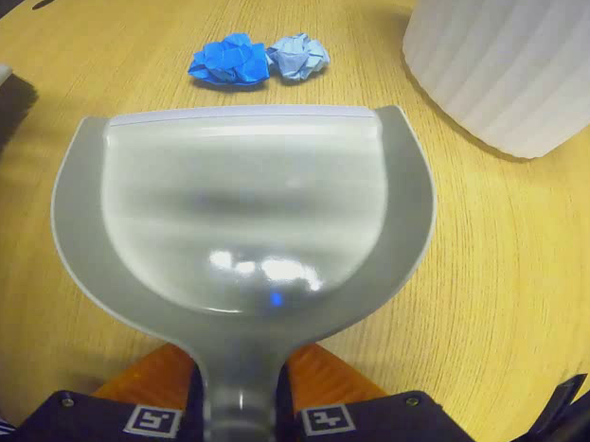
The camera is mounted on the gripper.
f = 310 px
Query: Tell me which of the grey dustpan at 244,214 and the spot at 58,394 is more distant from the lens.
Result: The grey dustpan at 244,214
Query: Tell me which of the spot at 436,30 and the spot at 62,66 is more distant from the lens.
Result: The spot at 62,66
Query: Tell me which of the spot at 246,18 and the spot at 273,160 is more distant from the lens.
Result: The spot at 246,18
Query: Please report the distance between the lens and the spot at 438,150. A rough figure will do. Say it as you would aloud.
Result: Twenty centimetres
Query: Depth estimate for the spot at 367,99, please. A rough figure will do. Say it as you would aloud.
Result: Twenty-one centimetres
